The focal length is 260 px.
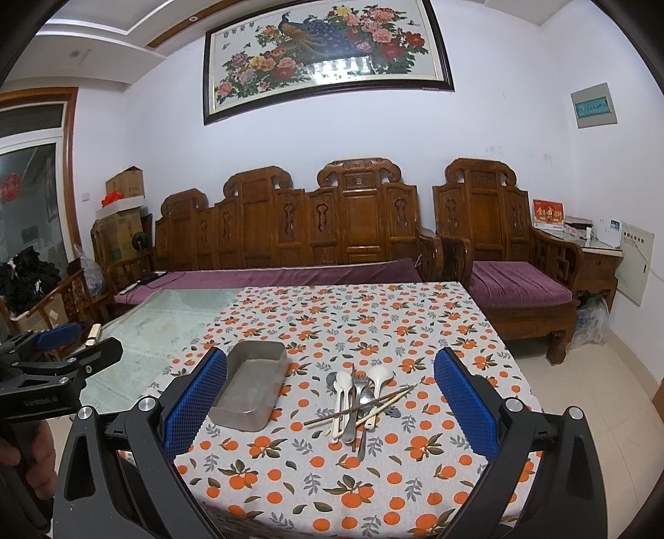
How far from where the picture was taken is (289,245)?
1.63 meters

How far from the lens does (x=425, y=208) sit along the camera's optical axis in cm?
150.0

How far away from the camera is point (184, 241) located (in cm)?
180.4

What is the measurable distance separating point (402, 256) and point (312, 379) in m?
1.16

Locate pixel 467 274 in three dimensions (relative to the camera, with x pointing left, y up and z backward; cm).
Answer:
(-55.7, 2.3, -93.5)

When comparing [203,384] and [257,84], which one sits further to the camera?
[257,84]

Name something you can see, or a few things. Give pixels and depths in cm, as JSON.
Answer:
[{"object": "armchair", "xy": [511, 265], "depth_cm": 124.3}]

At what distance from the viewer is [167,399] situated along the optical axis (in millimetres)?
71

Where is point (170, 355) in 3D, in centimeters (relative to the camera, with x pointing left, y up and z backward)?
(44.5, -21.2, -59.0)

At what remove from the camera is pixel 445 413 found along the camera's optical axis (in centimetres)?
36.3

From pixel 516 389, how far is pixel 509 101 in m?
1.85

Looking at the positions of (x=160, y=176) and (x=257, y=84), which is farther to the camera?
(x=160, y=176)

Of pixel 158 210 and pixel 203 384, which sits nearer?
pixel 203 384

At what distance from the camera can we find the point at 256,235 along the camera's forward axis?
1.67m

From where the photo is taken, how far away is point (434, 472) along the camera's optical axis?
263mm

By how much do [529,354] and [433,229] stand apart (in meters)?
0.96

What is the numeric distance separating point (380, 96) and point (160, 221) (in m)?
2.00

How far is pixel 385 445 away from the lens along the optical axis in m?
0.33
